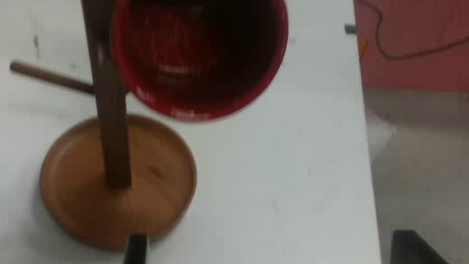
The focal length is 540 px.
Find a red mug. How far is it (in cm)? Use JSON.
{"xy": [200, 22], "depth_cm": 38.1}
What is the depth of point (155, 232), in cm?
48.8
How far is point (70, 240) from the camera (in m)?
0.50
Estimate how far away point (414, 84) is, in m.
1.35
